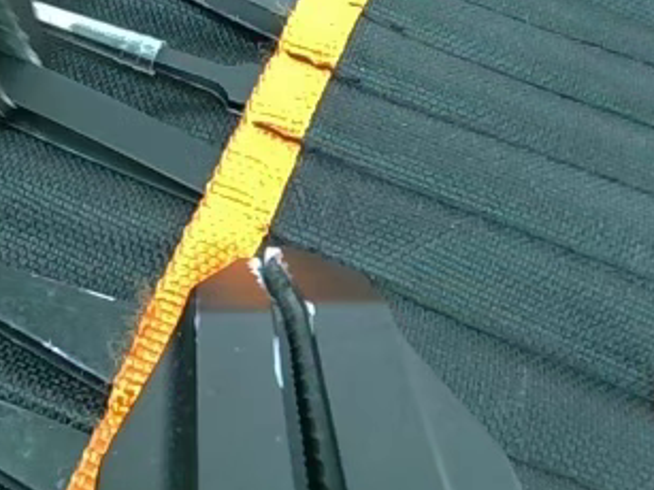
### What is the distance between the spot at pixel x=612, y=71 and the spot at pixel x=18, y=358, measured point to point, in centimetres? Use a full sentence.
The straight-line distance between the spot at pixel x=612, y=71 and the spot at pixel x=18, y=358 is 10.3 centimetres.

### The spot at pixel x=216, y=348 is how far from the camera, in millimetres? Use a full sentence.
In camera coordinates, the spot at pixel x=216, y=348 has a depth of 70 millimetres.

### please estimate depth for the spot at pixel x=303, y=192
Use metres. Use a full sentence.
The distance between the lens and the spot at pixel x=303, y=192 is 0.115 metres.

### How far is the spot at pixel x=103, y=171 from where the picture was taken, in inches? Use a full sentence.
The estimated depth of the spot at pixel x=103, y=171 from the camera is 4.3 inches.

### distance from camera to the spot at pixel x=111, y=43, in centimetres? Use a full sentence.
The distance between the lens and the spot at pixel x=111, y=43 is 12.0 centimetres.

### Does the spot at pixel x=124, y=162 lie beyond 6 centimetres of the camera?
yes

